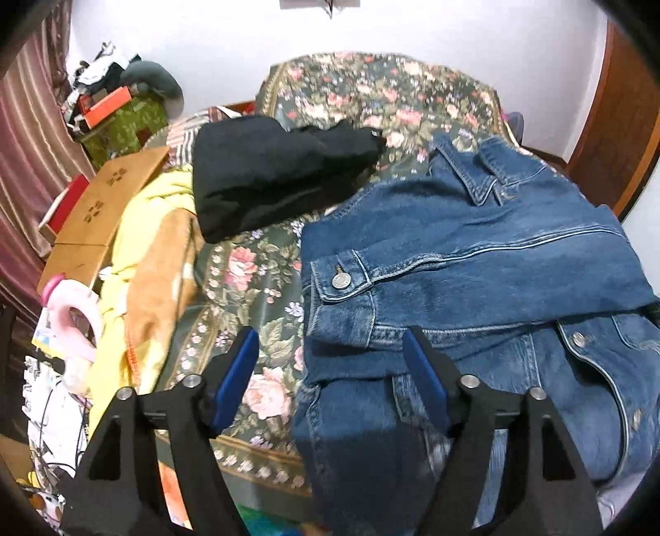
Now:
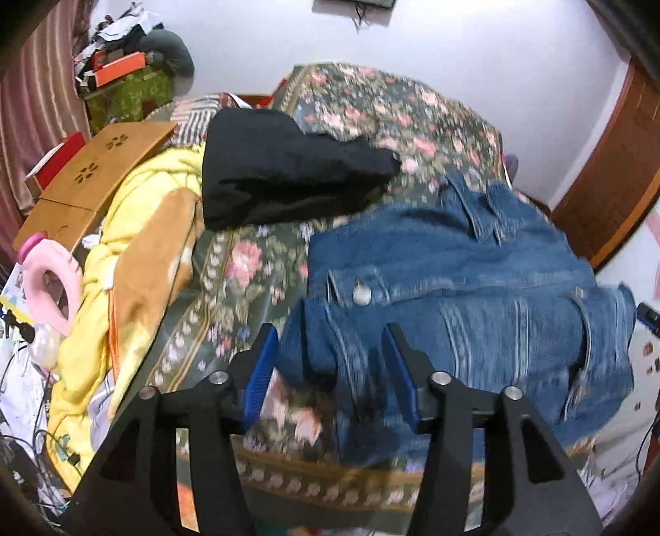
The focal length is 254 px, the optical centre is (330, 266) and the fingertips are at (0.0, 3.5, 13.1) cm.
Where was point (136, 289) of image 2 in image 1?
[146, 309]
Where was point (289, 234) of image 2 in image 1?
[281, 232]
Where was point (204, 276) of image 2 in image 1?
[207, 287]
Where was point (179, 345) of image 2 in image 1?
[191, 355]
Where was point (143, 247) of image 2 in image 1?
[148, 270]
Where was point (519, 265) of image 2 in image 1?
[523, 224]
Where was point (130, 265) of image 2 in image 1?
[139, 289]
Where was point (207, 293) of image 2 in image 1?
[212, 302]
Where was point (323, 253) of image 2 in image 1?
[312, 245]
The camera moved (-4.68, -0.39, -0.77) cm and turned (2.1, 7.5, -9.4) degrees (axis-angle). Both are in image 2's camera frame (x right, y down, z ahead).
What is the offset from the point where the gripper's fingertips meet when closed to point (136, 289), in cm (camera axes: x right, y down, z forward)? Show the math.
Same point in image 1: (146, 309)
Lens distortion: too large to triangulate
Estimated depth ≈ 23.0 cm
Right of the camera ≈ -22.4 cm
Down from the camera ≈ 2.7 cm
From the fingertips = (right, down, depth) - fingertips = (-22.4, 2.7, 23.0) - (0.0, 3.5, 13.1) = (-22.4, -0.8, 9.9) cm
Between the fingers? no
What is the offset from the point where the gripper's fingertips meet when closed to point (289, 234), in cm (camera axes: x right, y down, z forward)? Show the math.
Same point in image 1: (281, 232)
Lens distortion: small
Without the rotation = (281, 232) rotated by (-2.1, -7.5, 9.4) degrees = (252, 230)
Parallax in x = 252 - 289 = -37 px
Pixels from centre = 252 - 330 = -78 px
Depth = (focal length · move right - pixels from centre · move ahead) / parallax = (254 · (-4.68) - (-78) · (-0.77)) / (-37) = (-1188.72 - 60.06) / (-37) = -1248.78 / (-37) = 33.8 cm
Right of the camera = (x - centre x) · depth / focal length = (289 - 330) · 33.8 / 254 = -5.5 cm
Down from the camera = (y - centre y) · depth / focal length = (234 - 266) · 33.8 / 254 = -4.3 cm
From the fingertips = (right, down, depth) - fingertips = (-5.5, -4.3, 33.8) - (0.0, 3.5, 13.1) = (-5.5, -7.8, 20.7) cm
Between the fingers? no
